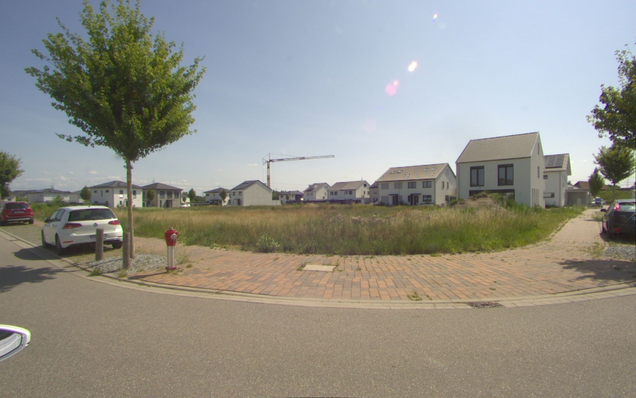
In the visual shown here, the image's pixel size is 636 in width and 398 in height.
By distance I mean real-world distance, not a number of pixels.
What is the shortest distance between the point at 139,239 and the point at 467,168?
38.0 meters

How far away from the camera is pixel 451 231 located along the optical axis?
10.9 meters

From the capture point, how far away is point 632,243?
37.6ft

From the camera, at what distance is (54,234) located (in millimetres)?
10493

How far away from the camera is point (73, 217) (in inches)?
396

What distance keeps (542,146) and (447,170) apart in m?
30.8

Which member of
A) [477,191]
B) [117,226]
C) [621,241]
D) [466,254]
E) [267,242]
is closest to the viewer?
[466,254]

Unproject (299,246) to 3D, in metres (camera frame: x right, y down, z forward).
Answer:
(-0.56, 1.20, 9.77)

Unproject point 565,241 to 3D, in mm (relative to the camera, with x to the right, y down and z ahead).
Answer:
(8853, 1260, 11670)

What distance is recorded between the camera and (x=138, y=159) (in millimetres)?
8756

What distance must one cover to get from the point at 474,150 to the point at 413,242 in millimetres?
38107

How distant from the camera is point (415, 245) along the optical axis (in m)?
9.14

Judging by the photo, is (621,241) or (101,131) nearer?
(101,131)

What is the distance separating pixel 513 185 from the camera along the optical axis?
37.3m

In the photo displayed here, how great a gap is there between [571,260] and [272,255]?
7792mm

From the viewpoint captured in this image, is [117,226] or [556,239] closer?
[117,226]

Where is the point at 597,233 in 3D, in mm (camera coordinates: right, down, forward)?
(12370, 1230, 14430)

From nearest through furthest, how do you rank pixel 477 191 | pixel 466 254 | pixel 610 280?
pixel 610 280 → pixel 466 254 → pixel 477 191

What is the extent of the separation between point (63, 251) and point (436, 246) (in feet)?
36.9

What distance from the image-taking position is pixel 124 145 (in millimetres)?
8067

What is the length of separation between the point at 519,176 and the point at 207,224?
3575 cm

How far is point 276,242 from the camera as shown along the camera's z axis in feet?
34.5

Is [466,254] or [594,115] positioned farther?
[594,115]
